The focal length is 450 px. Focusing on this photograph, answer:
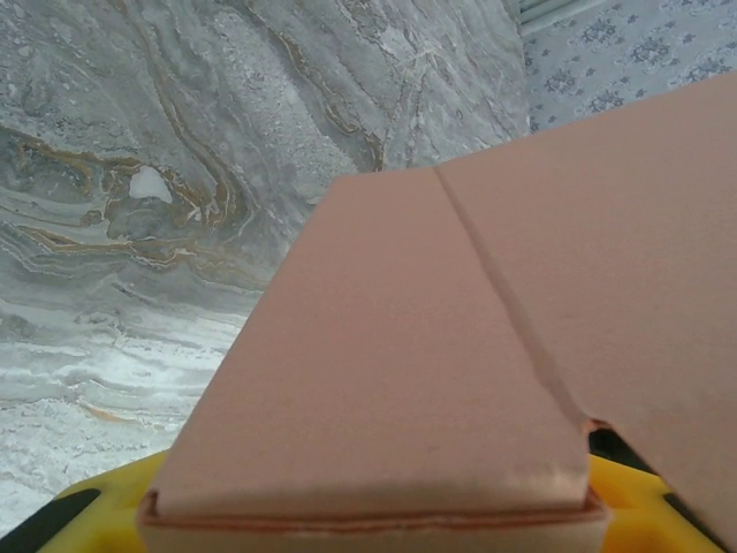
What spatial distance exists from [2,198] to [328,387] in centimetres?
19.0

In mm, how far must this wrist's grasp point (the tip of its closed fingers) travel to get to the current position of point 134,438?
172

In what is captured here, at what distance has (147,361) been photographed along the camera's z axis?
22.1cm

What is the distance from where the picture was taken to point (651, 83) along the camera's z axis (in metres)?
0.649

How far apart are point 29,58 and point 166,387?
0.161 metres

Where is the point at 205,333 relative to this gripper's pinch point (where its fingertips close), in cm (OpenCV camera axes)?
(-9.3, -0.4, 15.4)

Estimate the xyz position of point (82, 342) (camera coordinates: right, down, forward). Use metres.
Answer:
(-0.130, 0.029, 0.200)

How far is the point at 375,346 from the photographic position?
76 mm

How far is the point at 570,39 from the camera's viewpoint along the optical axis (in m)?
0.726

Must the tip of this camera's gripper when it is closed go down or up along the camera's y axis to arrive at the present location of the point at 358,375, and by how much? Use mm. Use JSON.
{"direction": "up", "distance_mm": 20}

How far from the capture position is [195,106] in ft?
0.831

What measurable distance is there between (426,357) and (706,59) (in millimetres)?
763

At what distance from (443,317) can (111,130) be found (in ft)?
0.691

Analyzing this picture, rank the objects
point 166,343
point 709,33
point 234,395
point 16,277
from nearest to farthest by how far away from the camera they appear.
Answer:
point 234,395, point 16,277, point 166,343, point 709,33

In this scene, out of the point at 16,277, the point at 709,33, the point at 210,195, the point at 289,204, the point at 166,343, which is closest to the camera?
the point at 16,277

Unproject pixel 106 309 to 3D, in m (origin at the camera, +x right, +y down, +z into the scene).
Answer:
(-0.125, 0.015, 0.209)

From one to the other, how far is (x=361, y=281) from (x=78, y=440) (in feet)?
0.584

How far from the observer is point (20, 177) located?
0.613 ft

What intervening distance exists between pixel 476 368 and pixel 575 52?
2.659 ft

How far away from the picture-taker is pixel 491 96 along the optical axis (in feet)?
1.926

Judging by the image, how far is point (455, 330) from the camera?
77mm

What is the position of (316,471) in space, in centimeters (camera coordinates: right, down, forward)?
(-0.7, 2.5, 5.7)

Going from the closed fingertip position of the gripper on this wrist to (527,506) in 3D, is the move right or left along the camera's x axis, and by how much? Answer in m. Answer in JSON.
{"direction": "right", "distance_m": 0.017}

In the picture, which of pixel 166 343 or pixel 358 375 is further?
pixel 166 343

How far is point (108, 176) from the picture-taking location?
21.4cm

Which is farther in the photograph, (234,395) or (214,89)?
(214,89)

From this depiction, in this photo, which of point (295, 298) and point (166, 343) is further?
point (166, 343)
